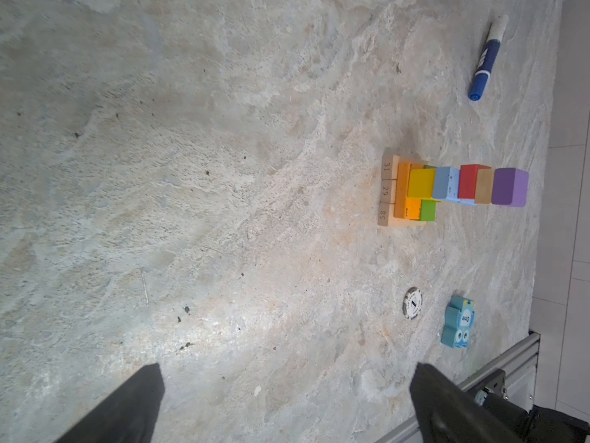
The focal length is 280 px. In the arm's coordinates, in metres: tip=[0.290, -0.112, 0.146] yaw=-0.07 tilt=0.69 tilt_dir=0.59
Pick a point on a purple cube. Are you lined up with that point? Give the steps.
Purple cube: pixel (511, 179)
Where the gripper would land if lowered straight down: (184, 282)
Gap right in the image ≈ 0.244 m
Gap up in the image ≈ 0.073 m
Image right, in the arm's axes = (cos(yaw), sin(yaw)) = (cos(-0.07), sin(-0.07)) = (0.998, -0.070)
Image up, in the arm's axes = (-sin(yaw), cos(yaw)) = (0.070, 0.998)
Move = gap right * image right + gap up * image up = 0.244 * (0.998, -0.070) + 0.073 * (0.070, 0.998) = (0.249, 0.056) m
New position = tip + move = (0.290, -0.112) + (0.249, 0.056) = (0.539, -0.056) m
Distance to move = sqrt(0.249^2 + 0.056^2) = 0.255 m
Lined up (within 0.02 m)? 0.255 >= 0.02, so no
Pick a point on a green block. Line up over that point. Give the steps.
Green block: pixel (423, 218)
Where the gripper would land if lowered straight down: (184, 282)
Gap right in the image ≈ 0.258 m
Gap up in the image ≈ 0.036 m
Image right, in the arm's axes = (cos(yaw), sin(yaw)) = (cos(-0.07), sin(-0.07)) = (0.998, -0.070)
Image up, in the arm's axes = (-sin(yaw), cos(yaw)) = (0.070, 0.998)
Move = gap right * image right + gap up * image up = 0.258 * (0.998, -0.070) + 0.036 * (0.070, 0.998) = (0.260, 0.018) m
New position = tip + move = (0.290, -0.112) + (0.260, 0.018) = (0.550, -0.094) m
Distance to move = sqrt(0.260^2 + 0.018^2) = 0.261 m
Lined up before the move (within 0.02 m)? 0.261 >= 0.02, so no
